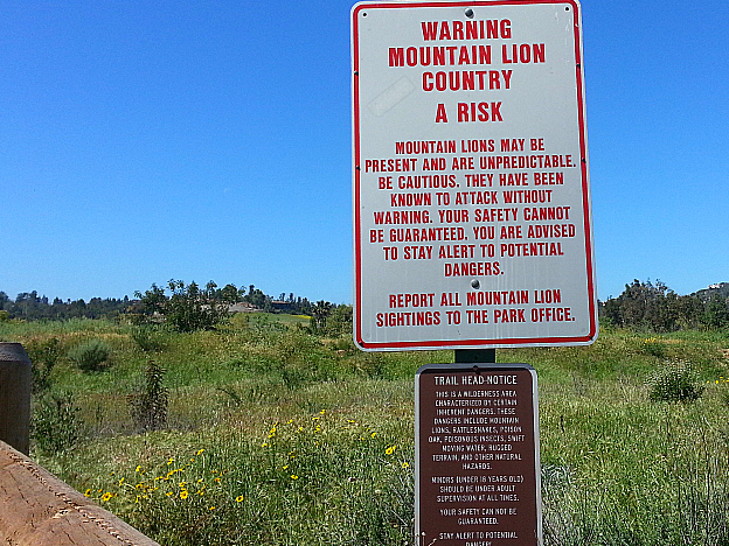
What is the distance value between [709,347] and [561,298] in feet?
81.5

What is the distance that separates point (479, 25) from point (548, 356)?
19.0 metres

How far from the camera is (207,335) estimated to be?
25090 millimetres

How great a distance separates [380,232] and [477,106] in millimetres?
501

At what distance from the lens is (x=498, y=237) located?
6.81 feet

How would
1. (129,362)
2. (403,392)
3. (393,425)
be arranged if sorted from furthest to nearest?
(129,362), (403,392), (393,425)

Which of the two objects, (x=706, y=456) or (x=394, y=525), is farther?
(x=706, y=456)

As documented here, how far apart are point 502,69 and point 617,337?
25.5 m

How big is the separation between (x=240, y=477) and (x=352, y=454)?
967mm

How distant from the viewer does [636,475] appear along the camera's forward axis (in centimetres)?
502

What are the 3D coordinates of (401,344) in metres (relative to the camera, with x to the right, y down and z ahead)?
(0.11, 0.22, 2.07)

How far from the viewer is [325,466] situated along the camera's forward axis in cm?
568

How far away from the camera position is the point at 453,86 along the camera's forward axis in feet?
7.08

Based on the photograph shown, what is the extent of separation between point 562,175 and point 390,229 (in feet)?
1.83

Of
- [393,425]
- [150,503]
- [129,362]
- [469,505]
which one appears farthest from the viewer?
[129,362]

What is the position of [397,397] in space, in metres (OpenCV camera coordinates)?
(0.55, 2.06, 11.37)

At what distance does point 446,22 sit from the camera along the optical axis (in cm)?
220

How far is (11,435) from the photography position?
2.12 m

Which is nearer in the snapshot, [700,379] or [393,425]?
[393,425]

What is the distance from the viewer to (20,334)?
26.4 metres

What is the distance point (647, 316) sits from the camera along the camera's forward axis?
45.6 m

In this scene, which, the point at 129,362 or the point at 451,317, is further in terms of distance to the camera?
the point at 129,362

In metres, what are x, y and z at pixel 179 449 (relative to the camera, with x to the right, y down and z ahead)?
(-1.93, 1.85, 7.17)
